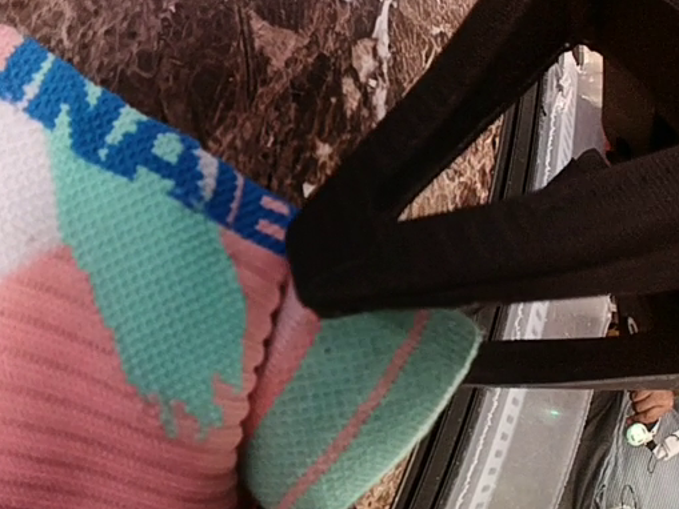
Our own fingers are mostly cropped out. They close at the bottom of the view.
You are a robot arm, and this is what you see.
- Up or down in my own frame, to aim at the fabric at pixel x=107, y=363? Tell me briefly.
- Direction: up.
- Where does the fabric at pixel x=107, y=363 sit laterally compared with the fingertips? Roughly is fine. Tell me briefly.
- 0.03 meters to the left.
